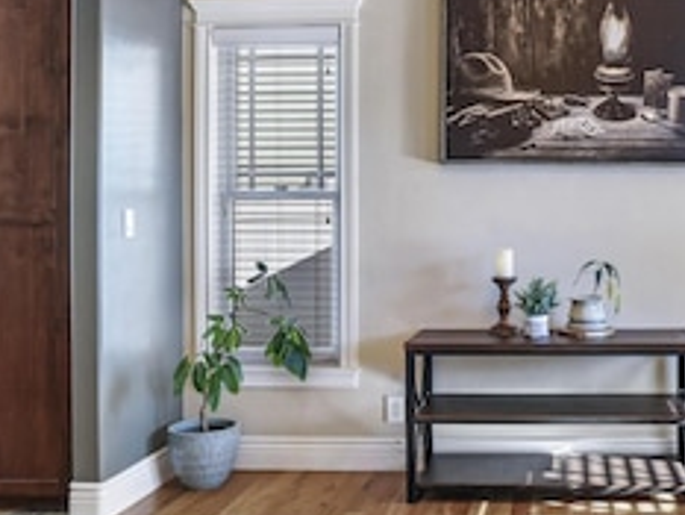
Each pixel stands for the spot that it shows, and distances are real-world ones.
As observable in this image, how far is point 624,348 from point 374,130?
1.53m

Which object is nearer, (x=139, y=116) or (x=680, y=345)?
(x=680, y=345)

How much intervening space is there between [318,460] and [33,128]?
1850 millimetres

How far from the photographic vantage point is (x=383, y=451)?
405cm

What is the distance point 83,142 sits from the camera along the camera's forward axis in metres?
3.60

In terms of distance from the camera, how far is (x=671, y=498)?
3.31m

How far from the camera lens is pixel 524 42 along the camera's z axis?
12.3 feet

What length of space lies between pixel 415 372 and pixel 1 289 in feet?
5.53

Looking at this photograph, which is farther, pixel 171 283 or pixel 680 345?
pixel 171 283

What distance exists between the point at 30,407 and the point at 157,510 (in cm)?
67

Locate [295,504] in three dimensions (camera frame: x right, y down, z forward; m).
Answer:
(-0.16, 1.00, 3.64)

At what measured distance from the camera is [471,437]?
395 cm

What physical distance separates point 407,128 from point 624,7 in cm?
113

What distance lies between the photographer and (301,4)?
4060mm

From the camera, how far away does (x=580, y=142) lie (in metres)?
3.71

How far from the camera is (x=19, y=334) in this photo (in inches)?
152

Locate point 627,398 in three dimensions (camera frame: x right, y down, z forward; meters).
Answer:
(1.26, 0.63, 3.61)

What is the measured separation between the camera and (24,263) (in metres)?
3.84

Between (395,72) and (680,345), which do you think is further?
(395,72)

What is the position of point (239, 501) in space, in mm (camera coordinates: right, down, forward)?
(-381, 997, 3733)

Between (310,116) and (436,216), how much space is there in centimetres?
76
